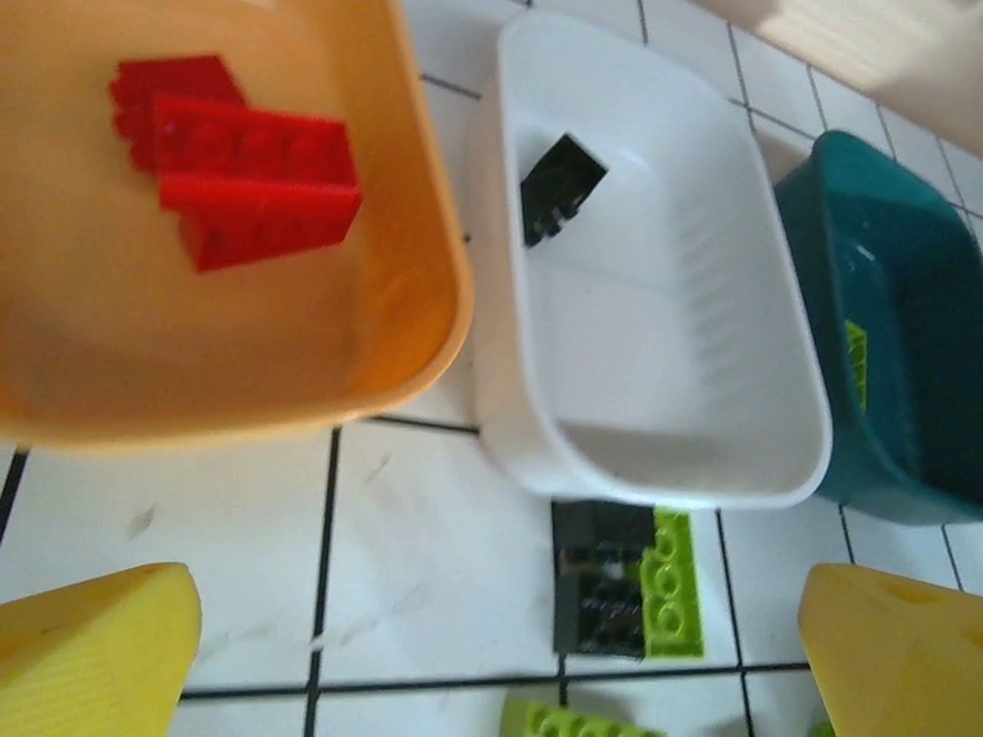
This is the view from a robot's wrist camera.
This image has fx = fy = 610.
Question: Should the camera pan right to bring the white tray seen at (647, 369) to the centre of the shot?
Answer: yes

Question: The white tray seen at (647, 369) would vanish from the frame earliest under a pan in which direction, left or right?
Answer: left

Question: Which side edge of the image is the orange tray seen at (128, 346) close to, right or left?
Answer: left

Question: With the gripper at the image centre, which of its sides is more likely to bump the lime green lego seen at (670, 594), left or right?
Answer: right

